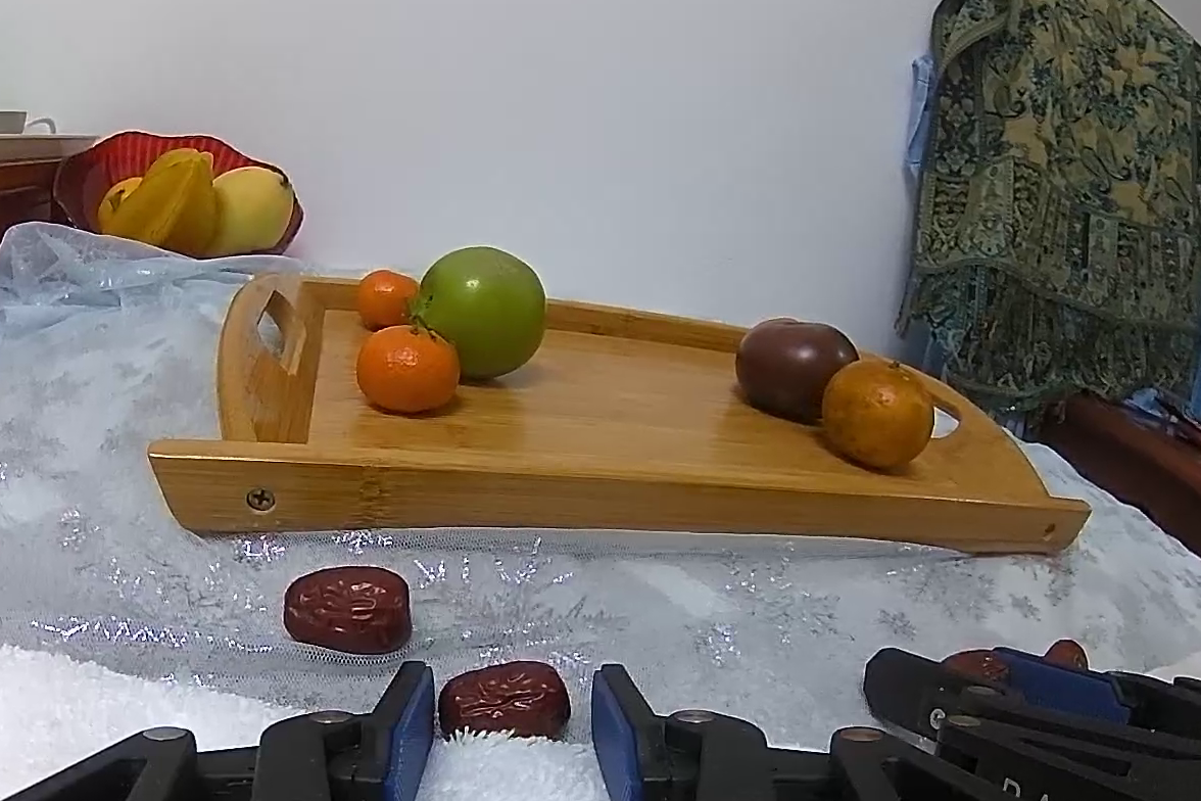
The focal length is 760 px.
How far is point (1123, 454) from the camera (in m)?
0.628
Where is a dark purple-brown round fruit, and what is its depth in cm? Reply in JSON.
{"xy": [785, 357], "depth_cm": 35.8}
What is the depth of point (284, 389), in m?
0.262
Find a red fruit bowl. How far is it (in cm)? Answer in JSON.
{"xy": [127, 154], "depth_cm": 57.7}
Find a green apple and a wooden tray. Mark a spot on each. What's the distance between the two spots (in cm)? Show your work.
Green apple: at (479, 297), depth ≈ 31.4 cm
Wooden tray: at (626, 426), depth ≈ 31.9 cm
Difference in the image plane ≈ 8.2 cm
Depth difference = 31.9 - 31.4 = 0.5 cm
Total distance = sqrt(difference in the image plane^2 + depth difference^2) = sqrt(8.2^2 + 0.5^2) = 8.2 cm
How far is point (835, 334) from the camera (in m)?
0.365
